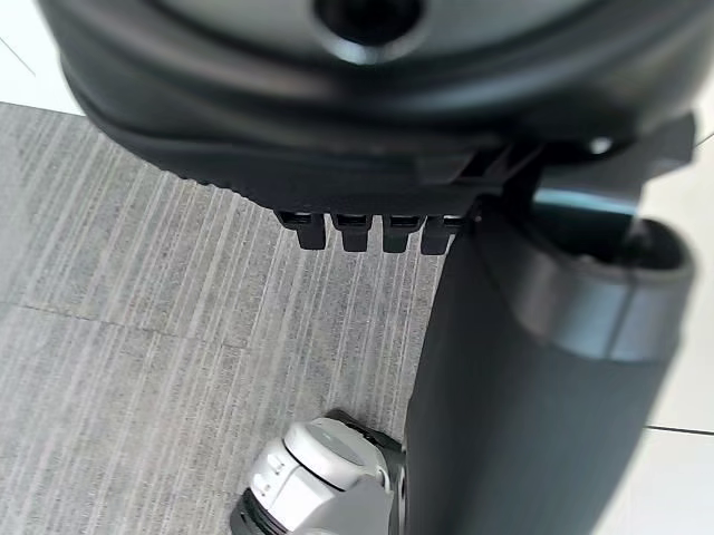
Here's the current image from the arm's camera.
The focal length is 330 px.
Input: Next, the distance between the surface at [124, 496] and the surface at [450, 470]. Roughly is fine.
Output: 74cm
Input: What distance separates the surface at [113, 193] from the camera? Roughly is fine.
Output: 67cm
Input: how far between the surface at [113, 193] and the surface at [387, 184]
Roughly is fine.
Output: 82cm
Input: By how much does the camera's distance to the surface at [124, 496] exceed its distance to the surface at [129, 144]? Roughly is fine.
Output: 50cm
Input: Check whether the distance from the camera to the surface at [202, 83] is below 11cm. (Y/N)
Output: Y
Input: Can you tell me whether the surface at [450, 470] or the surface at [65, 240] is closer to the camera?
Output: The surface at [450, 470]
